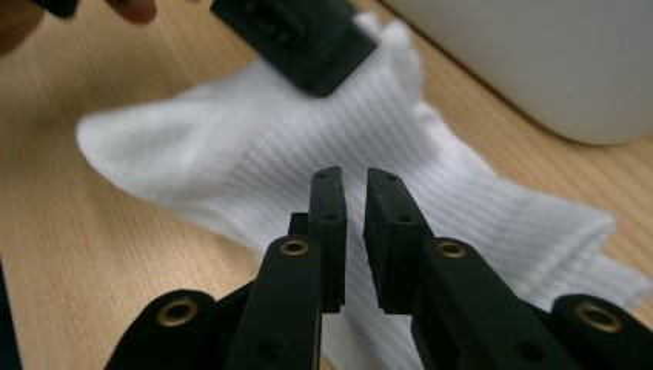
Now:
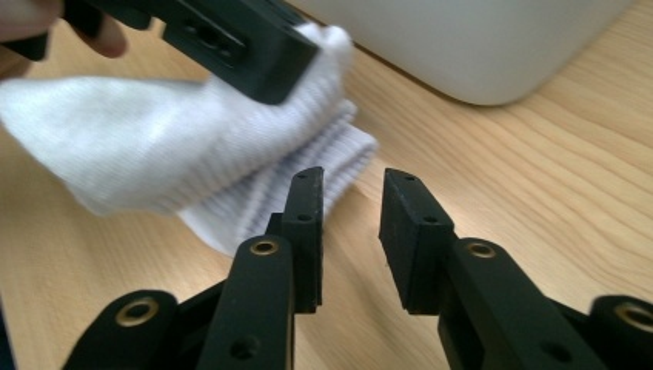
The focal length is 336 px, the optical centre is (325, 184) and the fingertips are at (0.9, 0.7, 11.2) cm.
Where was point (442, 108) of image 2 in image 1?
[531, 137]
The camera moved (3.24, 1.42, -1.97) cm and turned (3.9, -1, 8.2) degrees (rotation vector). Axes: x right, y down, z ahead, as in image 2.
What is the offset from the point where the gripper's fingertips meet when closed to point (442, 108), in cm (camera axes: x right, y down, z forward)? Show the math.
Same point in image 1: (531, 137)
Lens distortion: small
Without the rotation = (531, 137) rotated by (-3.9, 1, -8.2) degrees = (530, 130)
Shift in x = 530 - 442 = 88 px
Pixels from centre = 530 - 325 = 205 px
Depth = (focal length * move right - pixels from centre * move ahead) / shift = (336 * 3.24 - 205 * (-1.97)) / 88 = (1088.64 - (-403.85)) / 88 = 1492.49 / 88 = 17.0 cm
Right of the camera = (x - centre x) * depth / focal length = (442 - 325) * 17.0 / 336 = 5.9 cm
Down from the camera = (y - centre y) * depth / focal length = (108 - 184) * 17.0 / 336 = -3.8 cm
From the fingertips = (right, down, depth) - fingertips = (5.9, -3.8, 17.0) - (0.9, 0.7, 11.2) = (5.0, -4.5, 5.8) cm
If I closed now, would that point be between the fingertips? no
